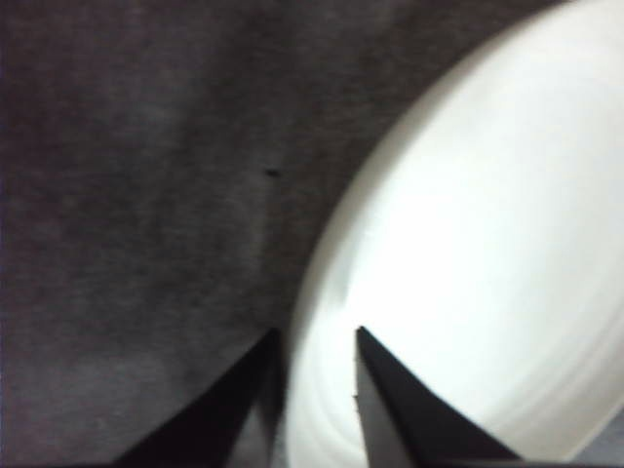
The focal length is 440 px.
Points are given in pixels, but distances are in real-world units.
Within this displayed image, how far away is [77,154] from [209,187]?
2.8 cm

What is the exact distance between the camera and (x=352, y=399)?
152 mm

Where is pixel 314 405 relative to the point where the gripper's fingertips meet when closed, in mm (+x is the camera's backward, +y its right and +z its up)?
(-16, -3, -24)

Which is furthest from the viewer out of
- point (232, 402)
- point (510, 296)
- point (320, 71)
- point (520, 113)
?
point (510, 296)

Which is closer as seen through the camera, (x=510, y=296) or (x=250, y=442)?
(x=250, y=442)

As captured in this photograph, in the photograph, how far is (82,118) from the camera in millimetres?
90

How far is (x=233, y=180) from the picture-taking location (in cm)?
10.9

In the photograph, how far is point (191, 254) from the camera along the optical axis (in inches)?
4.41

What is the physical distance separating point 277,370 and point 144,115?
0.215 feet

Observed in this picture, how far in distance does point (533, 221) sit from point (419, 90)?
74 mm

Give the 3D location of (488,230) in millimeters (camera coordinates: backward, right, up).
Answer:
(-153, 58, 1)

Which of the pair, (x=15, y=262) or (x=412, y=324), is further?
(x=412, y=324)

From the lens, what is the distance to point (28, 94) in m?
0.08

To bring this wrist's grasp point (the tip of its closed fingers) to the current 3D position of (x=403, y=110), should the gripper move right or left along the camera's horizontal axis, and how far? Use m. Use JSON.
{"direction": "right", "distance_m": 0.022}

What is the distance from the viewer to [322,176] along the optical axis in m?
0.12

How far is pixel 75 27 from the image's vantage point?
8.3 cm

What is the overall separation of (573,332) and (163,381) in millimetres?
188

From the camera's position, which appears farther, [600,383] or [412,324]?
[600,383]

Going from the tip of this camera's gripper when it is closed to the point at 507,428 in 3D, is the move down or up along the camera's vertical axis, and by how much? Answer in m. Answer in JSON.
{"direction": "down", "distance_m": 0.062}

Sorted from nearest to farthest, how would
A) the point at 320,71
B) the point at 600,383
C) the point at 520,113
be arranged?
1. the point at 320,71
2. the point at 520,113
3. the point at 600,383

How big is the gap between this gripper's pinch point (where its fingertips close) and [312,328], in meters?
0.007

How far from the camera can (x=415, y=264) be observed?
0.14m

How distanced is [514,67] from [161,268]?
0.11 meters

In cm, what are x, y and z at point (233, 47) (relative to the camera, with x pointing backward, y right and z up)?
(-9.7, -1.9, 4.1)

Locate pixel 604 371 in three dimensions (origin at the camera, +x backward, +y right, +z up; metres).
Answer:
(-0.222, 0.143, -0.069)

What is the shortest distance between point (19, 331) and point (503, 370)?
0.18 meters

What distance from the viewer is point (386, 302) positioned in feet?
0.47
